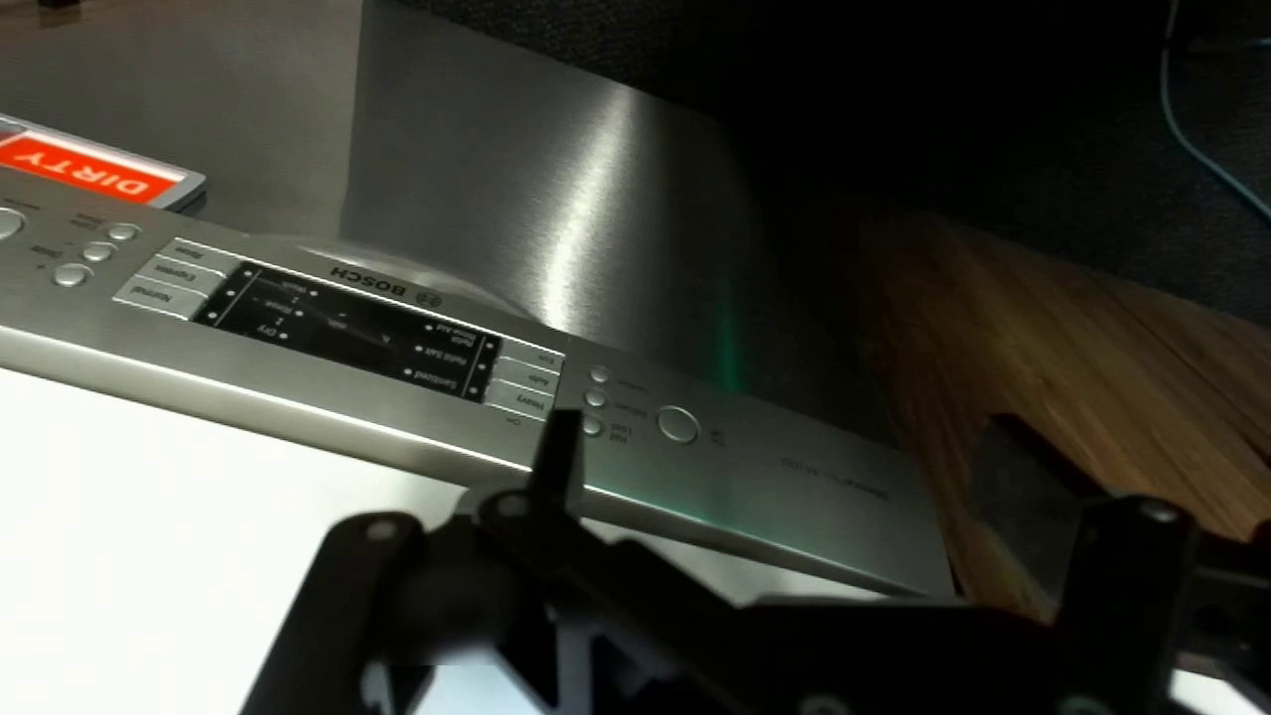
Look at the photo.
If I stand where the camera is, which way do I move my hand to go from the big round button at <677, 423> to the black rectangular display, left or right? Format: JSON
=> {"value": "left"}
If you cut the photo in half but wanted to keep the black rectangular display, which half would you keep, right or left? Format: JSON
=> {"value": "left"}
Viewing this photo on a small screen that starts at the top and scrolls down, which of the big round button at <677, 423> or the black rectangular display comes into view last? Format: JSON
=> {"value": "the big round button"}
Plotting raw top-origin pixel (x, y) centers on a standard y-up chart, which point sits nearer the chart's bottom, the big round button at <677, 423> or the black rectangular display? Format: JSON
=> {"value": "the black rectangular display"}
